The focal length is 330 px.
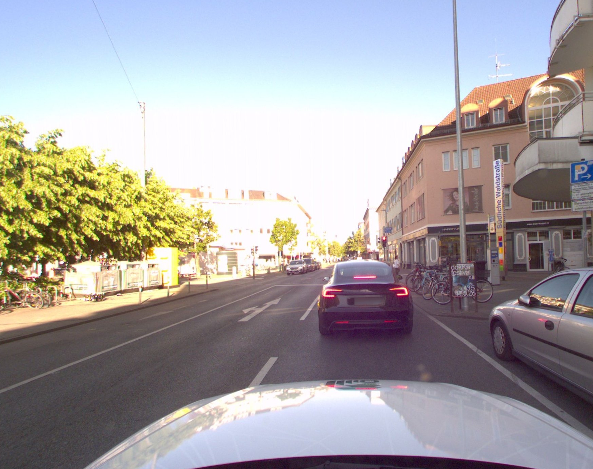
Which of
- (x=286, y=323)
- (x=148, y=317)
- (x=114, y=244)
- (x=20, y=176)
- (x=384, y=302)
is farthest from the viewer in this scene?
(x=114, y=244)

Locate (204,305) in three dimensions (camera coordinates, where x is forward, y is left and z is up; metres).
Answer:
(12.30, 3.14, -2.56)

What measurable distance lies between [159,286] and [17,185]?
8.56 metres

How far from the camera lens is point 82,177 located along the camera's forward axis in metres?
16.3

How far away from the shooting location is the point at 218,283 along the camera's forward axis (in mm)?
25779

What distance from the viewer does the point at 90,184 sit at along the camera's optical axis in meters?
16.9

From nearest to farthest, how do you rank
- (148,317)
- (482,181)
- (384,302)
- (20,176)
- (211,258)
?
1. (384,302)
2. (148,317)
3. (20,176)
4. (482,181)
5. (211,258)

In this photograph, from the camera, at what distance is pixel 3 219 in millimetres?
13463

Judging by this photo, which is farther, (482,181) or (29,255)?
(482,181)

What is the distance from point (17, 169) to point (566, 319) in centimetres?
1786

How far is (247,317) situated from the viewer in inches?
352

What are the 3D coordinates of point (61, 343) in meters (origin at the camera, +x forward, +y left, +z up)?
(7.55, 4.75, -2.26)

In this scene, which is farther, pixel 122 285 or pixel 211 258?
pixel 211 258

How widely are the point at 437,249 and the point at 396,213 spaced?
1853 centimetres

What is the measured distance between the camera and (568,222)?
20.9 metres

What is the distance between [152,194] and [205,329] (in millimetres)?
15863

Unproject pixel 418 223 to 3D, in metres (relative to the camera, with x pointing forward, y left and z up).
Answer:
(29.70, -11.68, 1.02)

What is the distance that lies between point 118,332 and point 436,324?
7350 millimetres

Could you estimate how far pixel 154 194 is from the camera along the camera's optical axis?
2160cm

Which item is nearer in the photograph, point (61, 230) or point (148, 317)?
point (148, 317)

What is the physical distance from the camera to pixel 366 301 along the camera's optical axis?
5.59 m

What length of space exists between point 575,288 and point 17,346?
9.81 meters

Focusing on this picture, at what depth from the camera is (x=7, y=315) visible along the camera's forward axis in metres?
12.1
